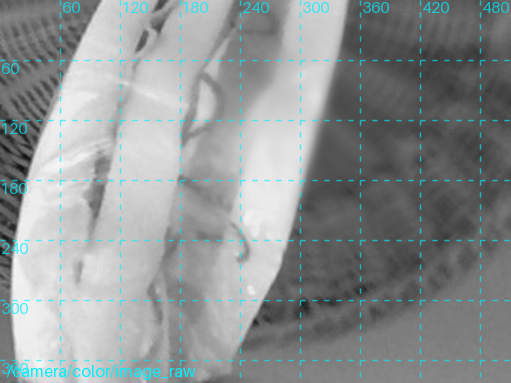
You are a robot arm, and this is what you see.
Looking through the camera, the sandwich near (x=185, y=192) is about 0.138 m away.
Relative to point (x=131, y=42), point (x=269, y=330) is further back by 0.141 m.
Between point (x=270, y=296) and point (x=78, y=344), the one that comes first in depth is point (x=78, y=344).
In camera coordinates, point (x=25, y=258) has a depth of 0.130 m.
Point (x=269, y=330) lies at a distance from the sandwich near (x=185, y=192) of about 0.166 m.
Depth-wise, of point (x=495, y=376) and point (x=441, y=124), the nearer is point (x=441, y=124).
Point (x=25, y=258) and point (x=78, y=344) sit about 0.018 m from each other.
